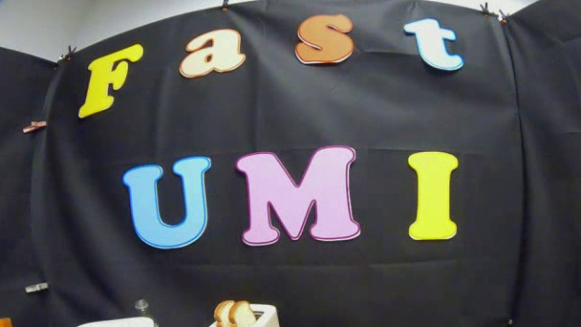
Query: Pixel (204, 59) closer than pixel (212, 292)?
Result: No.
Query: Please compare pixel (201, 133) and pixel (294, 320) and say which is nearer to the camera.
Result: Pixel (294, 320).
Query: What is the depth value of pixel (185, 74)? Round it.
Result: 103 centimeters.
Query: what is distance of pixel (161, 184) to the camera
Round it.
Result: 95 centimeters.
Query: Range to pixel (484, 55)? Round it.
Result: 104 centimeters.
